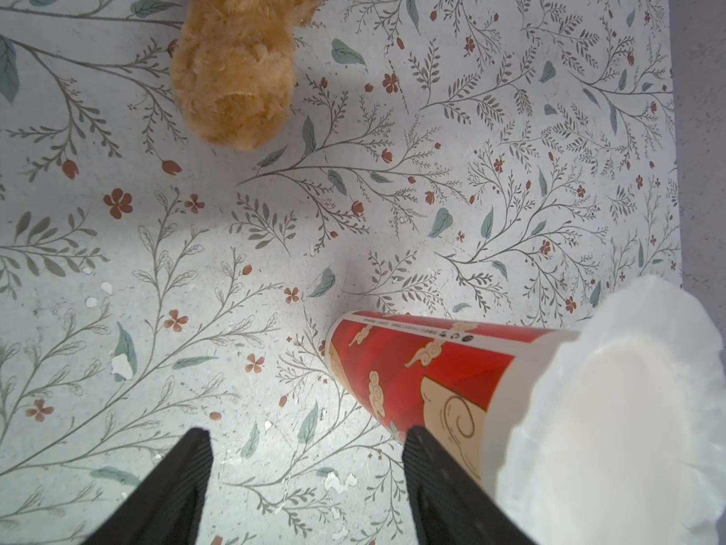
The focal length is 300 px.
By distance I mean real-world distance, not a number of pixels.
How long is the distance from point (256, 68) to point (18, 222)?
0.532 feet

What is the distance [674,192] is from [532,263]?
28.8 centimetres

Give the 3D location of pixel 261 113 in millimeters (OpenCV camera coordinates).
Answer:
(-58, -83, 162)

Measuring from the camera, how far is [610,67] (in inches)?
16.60

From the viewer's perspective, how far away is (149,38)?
0.590 feet

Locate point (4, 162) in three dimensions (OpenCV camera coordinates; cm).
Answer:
(-20.7, -6.0, 14.4)

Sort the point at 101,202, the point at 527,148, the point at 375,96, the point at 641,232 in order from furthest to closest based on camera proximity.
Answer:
the point at 641,232
the point at 527,148
the point at 375,96
the point at 101,202

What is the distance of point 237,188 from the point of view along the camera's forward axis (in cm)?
20.8

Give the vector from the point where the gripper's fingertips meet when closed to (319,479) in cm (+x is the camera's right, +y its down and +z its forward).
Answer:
(-2.0, 10.5, 14.7)

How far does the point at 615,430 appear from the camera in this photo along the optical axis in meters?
0.102

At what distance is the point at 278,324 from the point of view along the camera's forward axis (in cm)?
22.4

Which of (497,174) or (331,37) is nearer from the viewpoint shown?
(331,37)

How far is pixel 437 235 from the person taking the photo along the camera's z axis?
29.6 cm

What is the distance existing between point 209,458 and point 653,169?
59.2 centimetres

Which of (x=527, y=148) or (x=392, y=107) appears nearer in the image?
(x=392, y=107)

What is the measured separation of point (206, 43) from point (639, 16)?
55.9cm

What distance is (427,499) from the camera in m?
0.070

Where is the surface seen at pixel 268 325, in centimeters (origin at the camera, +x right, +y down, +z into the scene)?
(-7.2, 3.7, 22.0)

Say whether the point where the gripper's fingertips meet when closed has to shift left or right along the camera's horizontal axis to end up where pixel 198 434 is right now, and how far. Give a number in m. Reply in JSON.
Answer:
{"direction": "left", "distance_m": 0.034}

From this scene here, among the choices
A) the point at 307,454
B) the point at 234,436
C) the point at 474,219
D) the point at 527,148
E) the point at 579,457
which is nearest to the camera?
the point at 579,457

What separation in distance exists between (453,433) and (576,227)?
36.1cm

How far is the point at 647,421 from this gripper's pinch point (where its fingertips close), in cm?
10.0

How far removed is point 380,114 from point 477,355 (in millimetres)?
216

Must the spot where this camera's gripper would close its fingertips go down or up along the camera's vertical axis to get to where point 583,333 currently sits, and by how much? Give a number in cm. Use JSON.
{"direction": "up", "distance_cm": 3.4}

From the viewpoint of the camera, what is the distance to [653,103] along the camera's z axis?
1.524ft

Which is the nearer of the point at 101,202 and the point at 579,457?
the point at 579,457

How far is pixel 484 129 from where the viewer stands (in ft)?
1.064
